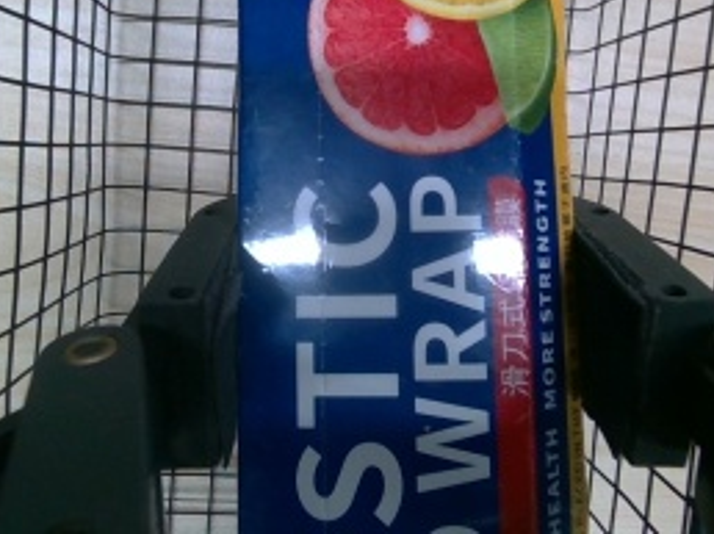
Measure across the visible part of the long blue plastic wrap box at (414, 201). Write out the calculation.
Actual size ≈ 4.6 cm
Opposite edges: (239, 201), (568, 201)
Size in the image = 568 - 239 = 329 px
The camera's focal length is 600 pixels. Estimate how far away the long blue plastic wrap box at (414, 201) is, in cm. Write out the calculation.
Distance = focal length * actual size / size in the image = 600 * 4.6 / 329 = 8.4 cm
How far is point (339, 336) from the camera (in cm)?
8.1
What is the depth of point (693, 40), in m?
0.196
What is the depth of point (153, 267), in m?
0.186
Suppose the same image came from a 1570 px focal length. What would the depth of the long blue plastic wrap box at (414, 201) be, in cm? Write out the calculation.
Distance = focal length * actual size / size in the image = 1570 * 4.6 / 329 = 22.0 cm
